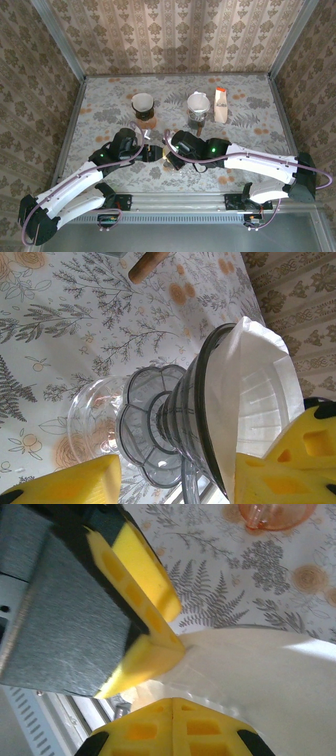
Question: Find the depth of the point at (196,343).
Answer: ~39.1 centimeters

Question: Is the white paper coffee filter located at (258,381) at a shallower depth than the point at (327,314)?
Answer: yep

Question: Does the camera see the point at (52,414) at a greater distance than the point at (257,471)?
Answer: yep

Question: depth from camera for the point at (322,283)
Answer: ~56.9 centimeters

